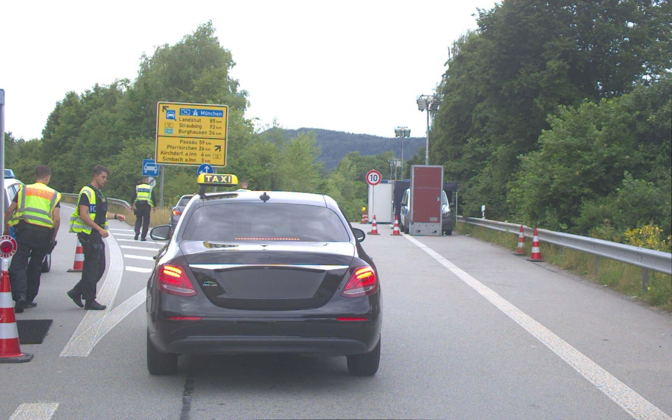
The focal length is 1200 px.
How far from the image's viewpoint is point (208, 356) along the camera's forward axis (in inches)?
335

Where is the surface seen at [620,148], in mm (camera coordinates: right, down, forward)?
(6687, -1317, 27941)

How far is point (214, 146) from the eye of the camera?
2216 inches

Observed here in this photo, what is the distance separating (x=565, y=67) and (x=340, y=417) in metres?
37.6

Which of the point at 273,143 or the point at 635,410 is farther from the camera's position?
the point at 273,143

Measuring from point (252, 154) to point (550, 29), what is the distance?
2443 centimetres

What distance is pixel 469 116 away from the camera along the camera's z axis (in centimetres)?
6527

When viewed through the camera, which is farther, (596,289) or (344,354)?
(596,289)

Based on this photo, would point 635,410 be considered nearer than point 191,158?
Yes

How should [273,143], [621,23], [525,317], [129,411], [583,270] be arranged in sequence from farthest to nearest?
[273,143] > [621,23] > [583,270] > [525,317] > [129,411]

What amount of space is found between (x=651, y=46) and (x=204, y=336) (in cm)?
3887

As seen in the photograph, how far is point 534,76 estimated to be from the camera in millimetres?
45549

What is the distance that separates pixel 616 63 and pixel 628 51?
1856 mm

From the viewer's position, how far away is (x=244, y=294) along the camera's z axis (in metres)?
8.68

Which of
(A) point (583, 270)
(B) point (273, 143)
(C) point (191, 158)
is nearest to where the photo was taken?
(A) point (583, 270)

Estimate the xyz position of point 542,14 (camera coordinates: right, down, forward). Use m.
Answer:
(7.93, -7.21, 45.62)

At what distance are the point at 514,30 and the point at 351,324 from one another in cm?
3932

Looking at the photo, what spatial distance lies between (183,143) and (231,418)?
48670mm

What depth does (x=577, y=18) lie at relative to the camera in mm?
47458

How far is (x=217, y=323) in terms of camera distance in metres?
8.49

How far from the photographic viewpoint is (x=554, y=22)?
150 ft

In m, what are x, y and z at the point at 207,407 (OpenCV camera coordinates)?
(-0.88, 1.39, 8.33)

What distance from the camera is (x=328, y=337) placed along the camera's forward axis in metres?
8.57
